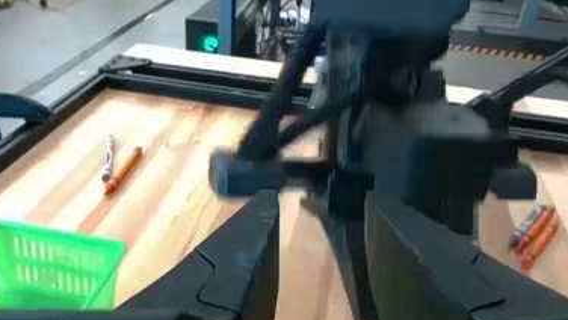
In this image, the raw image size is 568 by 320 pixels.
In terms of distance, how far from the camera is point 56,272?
37.9 centimetres

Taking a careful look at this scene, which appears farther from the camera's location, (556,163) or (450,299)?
(556,163)

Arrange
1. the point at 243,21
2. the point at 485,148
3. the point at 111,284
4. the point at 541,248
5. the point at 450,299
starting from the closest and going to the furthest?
the point at 450,299
the point at 485,148
the point at 111,284
the point at 541,248
the point at 243,21

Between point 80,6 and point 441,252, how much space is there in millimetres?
4338

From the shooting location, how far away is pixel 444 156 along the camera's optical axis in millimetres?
205

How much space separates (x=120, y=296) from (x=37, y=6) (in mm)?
4160

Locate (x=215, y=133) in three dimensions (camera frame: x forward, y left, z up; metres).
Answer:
(0.626, 0.088, 0.034)

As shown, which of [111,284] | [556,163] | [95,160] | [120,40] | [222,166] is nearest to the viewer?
[222,166]

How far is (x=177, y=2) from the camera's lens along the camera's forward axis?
13.619 feet

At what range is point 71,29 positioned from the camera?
11.300 ft

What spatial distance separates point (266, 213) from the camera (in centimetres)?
9.1

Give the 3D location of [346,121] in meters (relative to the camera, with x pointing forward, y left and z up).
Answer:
(0.248, -0.032, 0.020)

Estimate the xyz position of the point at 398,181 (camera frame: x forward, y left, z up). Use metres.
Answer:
(0.216, -0.050, -0.009)

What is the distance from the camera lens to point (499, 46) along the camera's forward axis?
350.9 centimetres

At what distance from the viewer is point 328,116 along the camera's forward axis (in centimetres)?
25.1

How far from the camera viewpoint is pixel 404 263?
80 mm

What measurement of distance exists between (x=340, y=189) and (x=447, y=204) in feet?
0.176

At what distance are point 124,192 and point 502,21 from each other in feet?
13.215

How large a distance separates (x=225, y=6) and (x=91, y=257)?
1466 millimetres

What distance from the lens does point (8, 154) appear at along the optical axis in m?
0.535

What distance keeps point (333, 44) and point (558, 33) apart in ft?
13.531

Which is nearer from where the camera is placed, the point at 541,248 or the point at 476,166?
the point at 476,166
